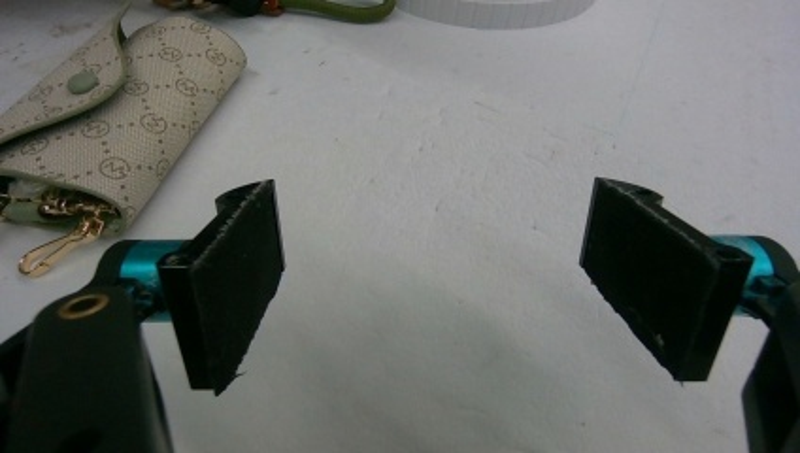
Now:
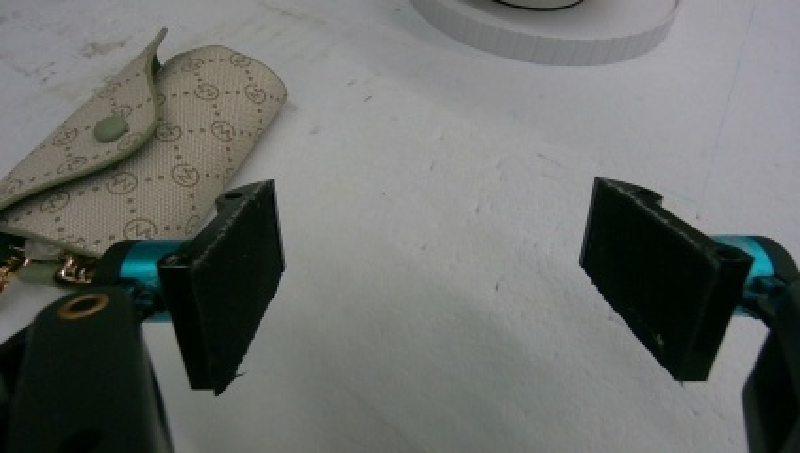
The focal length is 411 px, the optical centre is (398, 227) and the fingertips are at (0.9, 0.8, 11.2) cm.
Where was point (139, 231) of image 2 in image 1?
[113, 168]
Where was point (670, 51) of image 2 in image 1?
[597, 14]
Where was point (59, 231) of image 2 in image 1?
[40, 168]
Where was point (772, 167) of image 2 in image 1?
[681, 104]
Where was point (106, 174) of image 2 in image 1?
[80, 122]
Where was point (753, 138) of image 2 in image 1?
[666, 82]
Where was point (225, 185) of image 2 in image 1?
[192, 137]
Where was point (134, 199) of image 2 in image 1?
[108, 141]
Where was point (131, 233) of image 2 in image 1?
[106, 169]
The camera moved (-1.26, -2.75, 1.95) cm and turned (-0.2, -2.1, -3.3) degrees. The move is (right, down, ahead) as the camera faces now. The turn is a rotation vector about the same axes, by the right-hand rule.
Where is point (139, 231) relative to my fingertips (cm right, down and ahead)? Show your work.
Match in image 1: (113, 168)
Lens distortion: small
Without the rotation = (113, 168) rotated by (0.2, 2.1, 3.3) degrees = (138, 152)
Disparity in y = 152 − 231 = -79 px
Pixels from centre = 152 − 227 = -75 px
Depth = (focal length × move down − pixels from centre × move ahead) / disparity = (411 × (-2.75) − (-75) × 1.95) / (-79) = (-1130.25 − (-146.25)) / (-79) = -984 / (-79) = 12.5 cm
Right of the camera = (x − centre x) × depth / focal length = (139 − 398) × 12.5 / 411 = -7.9 cm
Down from the camera = (y − centre y) × depth / focal length = (231 − 227) × 12.5 / 411 = 0.1 cm
From the fingertips = (right, down, depth) − fingertips = (-7.9, 0.1, 12.5) − (0.9, 0.8, 11.2) = (-8.8, -0.7, 1.3) cm
Between the fingers? no
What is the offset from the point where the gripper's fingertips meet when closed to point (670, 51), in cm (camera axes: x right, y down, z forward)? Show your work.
Match in image 1: (597, 14)
Lens distortion: small
Without the rotation = (597, 14) rotated by (0.2, 2.1, 3.3) degrees = (629, 21)
Disparity in x = 629 − 670 = -41 px
Pixels from centre = 629 − 398 = 231 px
Depth = (focal length × move right − pixels from centre × move ahead) / disparity = (411 × (-1.26) − 231 × 1.95) / (-41) = (-517.86 − 450.45) / (-41) = -968.31 / (-41) = 23.6 cm
Right of the camera ≈ 15.8 cm
Down from the camera ≈ -10.2 cm
From the fingertips = (right, down, depth) − fingertips = (15.8, -10.2, 23.6) − (0.9, 0.8, 11.2) = (14.9, -11.0, 12.4) cm
Between the fingers? no
